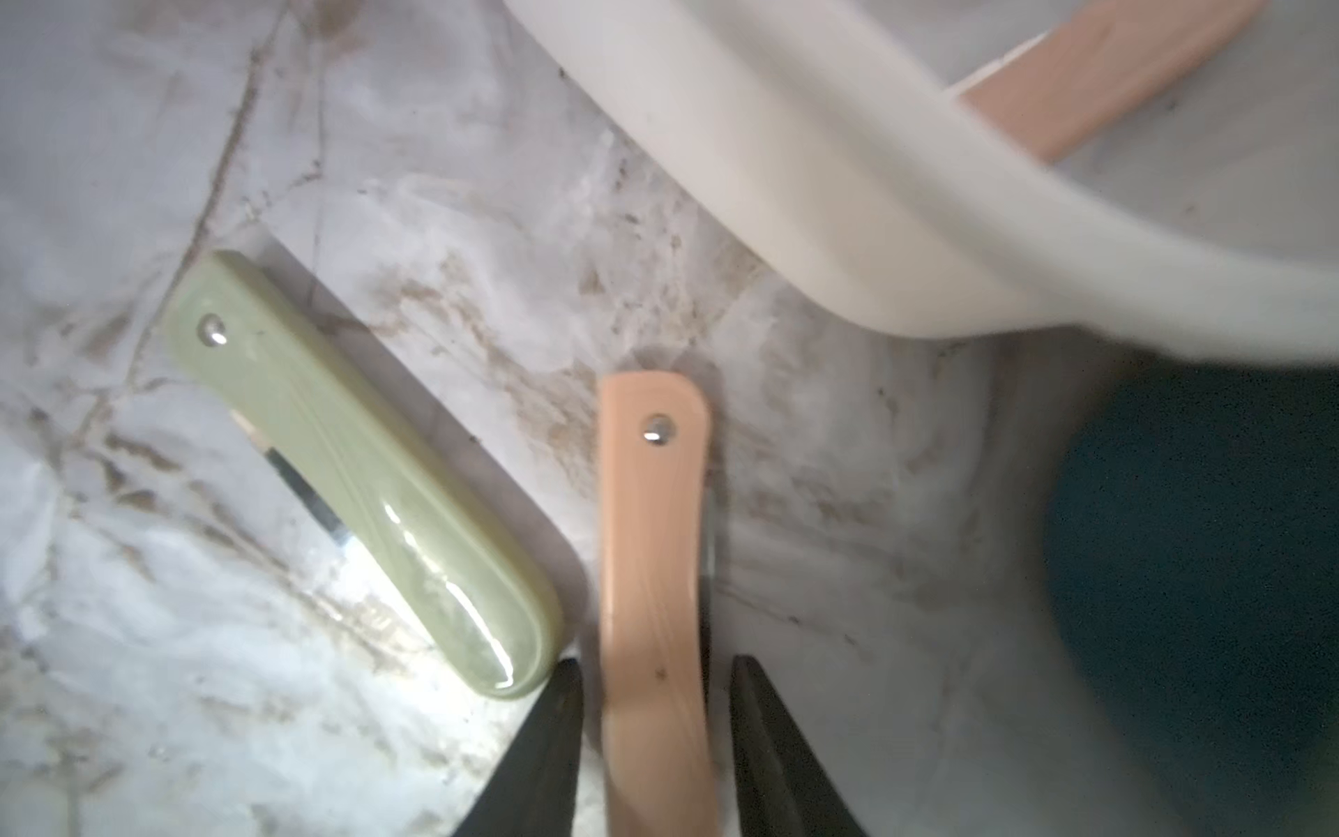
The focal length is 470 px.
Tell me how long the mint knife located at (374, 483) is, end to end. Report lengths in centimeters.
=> around 10.2 cm
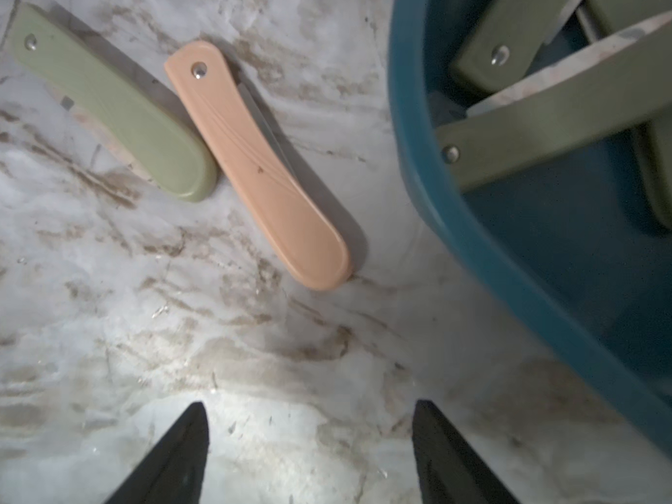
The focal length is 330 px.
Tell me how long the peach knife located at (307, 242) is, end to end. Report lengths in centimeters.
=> around 9.9 cm
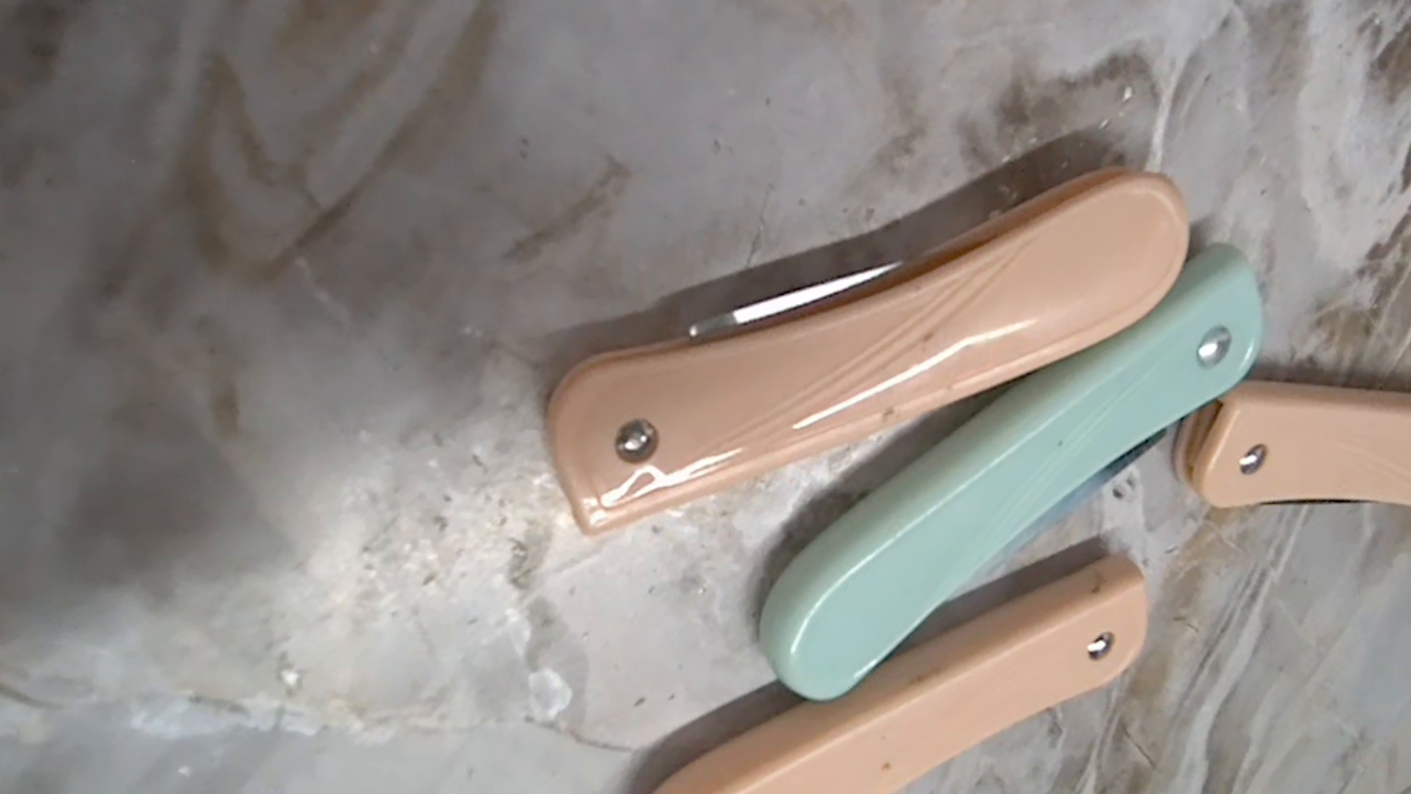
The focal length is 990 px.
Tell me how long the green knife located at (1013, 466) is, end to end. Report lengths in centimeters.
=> around 9.6 cm
